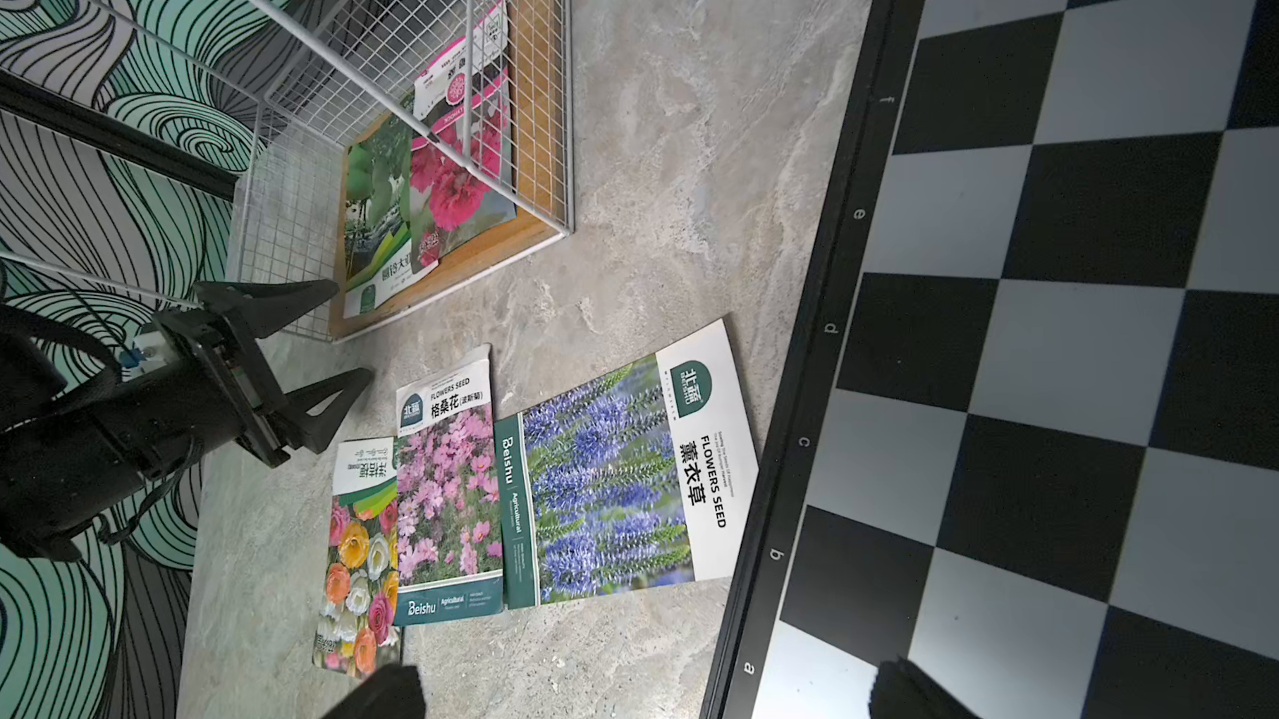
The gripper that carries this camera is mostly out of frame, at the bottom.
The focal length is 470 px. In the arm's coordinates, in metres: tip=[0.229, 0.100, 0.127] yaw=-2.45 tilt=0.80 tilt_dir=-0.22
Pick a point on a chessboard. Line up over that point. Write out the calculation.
Chessboard: pixel (1027, 515)
Spot straight below the gripper: (772, 601)
Error right in the picture ≈ 0.074 m
Error up in the picture ≈ 0.031 m
Picture right, in the arm's axes = (cos(yaw), sin(yaw)) = (cos(-2.45), sin(-2.45)) = (-0.770, -0.638)
Picture up, in the arm's axes = (-sin(yaw), cos(yaw)) = (0.638, -0.770)
Move = error right · picture right + error up · picture up = 0.074 · (-0.770, -0.638) + 0.031 · (0.638, -0.770) = (-0.037, -0.071) m
Goal = tip + move = (0.229, 0.100) + (-0.037, -0.071) = (0.192, 0.029) m
Length of the move = √((-0.037)² + (-0.071)²) = 0.080 m
Lined up before the move (within 0.02 m)? 0.080 ≥ 0.02, so no
